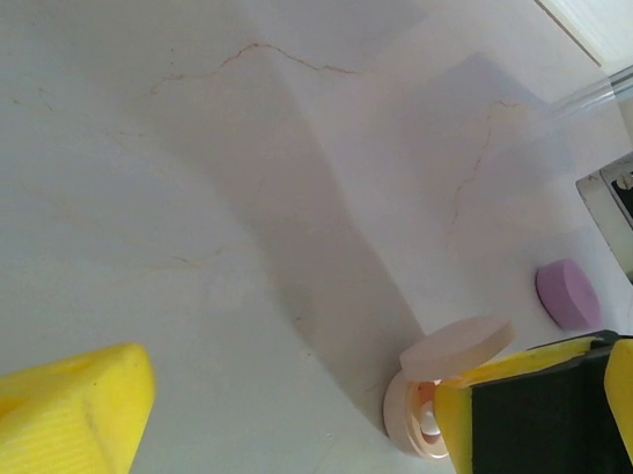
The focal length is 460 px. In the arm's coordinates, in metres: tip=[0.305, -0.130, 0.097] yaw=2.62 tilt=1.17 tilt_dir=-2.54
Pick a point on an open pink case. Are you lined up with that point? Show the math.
Open pink case: pixel (404, 426)
Spot straight below the gripper: (193, 397)
Gap right in the image ≈ 0.084 m
Gap up in the image ≈ -0.006 m
Image right, in the arm's axes = (cos(yaw), sin(yaw)) = (cos(2.62), sin(2.62)) = (-0.867, 0.498)
Image up, in the arm's axes = (-sin(yaw), cos(yaw)) = (-0.498, -0.867)
Move = gap right · image right + gap up · image up = 0.084 · (-0.867, 0.498) + (-0.006) · (-0.498, -0.867) = (-0.070, 0.047) m
Goal = tip + move = (0.305, -0.130) + (-0.070, 0.047) = (0.235, -0.083) m
Distance to move = √((-0.070)² + 0.047²) = 0.084 m
Lined up (within 0.02 m)? 0.084 ≥ 0.02, so no
